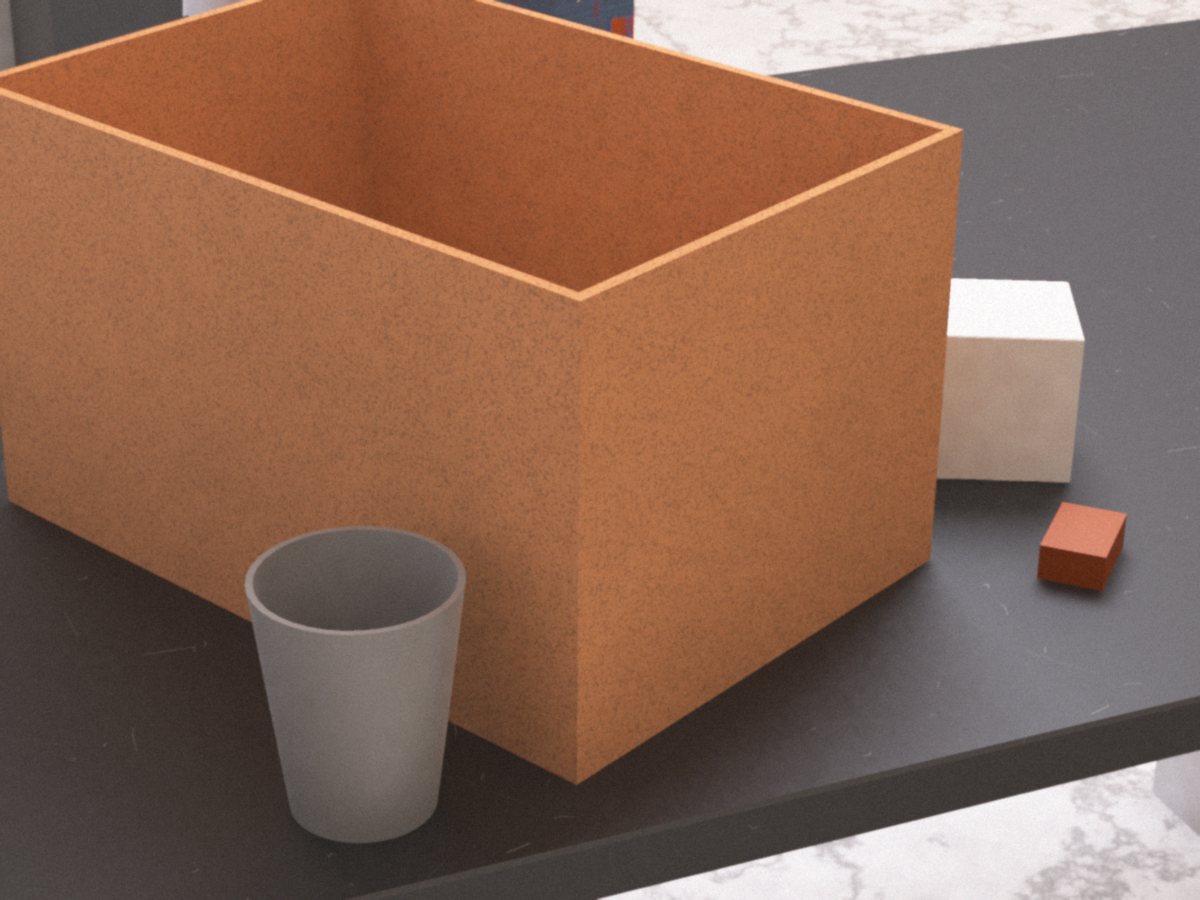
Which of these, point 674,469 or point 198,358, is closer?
point 674,469

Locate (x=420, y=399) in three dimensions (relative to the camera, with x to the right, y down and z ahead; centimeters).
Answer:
(-7.4, -2.1, 107.3)

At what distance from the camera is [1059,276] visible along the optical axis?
62.38 inches

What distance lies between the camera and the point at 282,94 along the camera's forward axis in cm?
136.2

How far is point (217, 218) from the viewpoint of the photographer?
44.17 inches

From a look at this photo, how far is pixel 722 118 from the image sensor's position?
1.252 m

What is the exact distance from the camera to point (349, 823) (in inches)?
41.19

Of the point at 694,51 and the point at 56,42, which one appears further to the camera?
the point at 694,51

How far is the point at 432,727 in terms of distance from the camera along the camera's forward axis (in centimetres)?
103.9

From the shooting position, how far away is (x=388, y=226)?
105.7cm

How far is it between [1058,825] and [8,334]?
4.510 feet

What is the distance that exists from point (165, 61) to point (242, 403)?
0.750ft

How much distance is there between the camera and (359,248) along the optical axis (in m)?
1.066

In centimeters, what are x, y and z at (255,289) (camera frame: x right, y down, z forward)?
(-14.8, -6.9, 112.1)

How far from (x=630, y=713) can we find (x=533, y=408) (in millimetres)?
154

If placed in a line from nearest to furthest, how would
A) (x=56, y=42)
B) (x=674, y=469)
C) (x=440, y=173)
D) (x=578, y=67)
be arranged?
(x=674, y=469), (x=578, y=67), (x=440, y=173), (x=56, y=42)

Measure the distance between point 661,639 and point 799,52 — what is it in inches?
132.43
